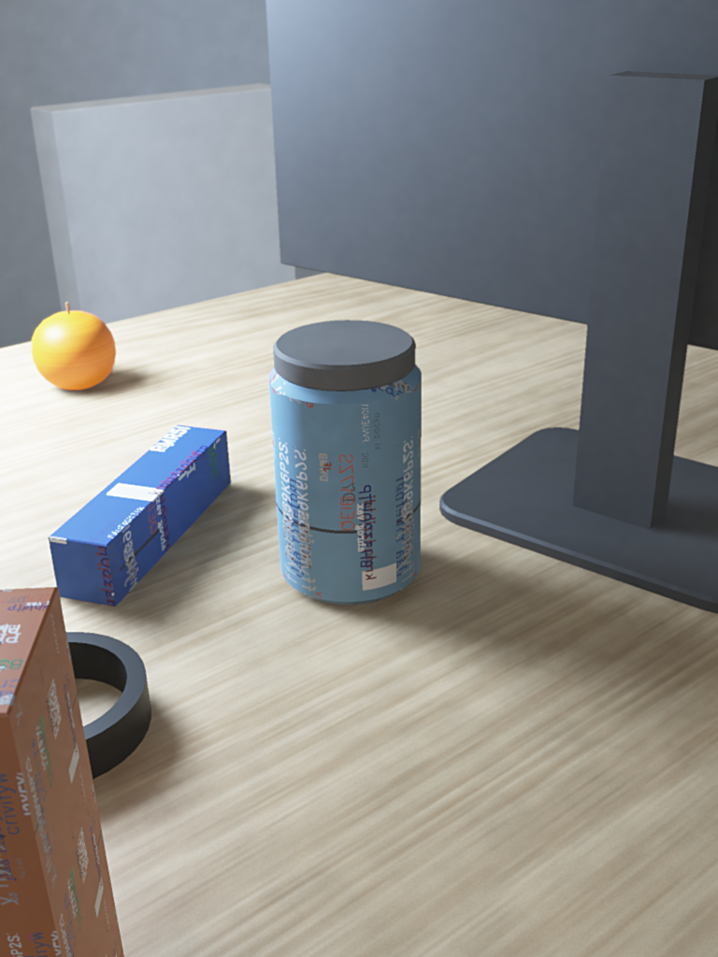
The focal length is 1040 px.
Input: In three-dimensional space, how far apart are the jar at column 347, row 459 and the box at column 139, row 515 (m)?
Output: 0.147
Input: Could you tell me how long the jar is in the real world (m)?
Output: 0.165
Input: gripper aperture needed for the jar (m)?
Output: 0.084
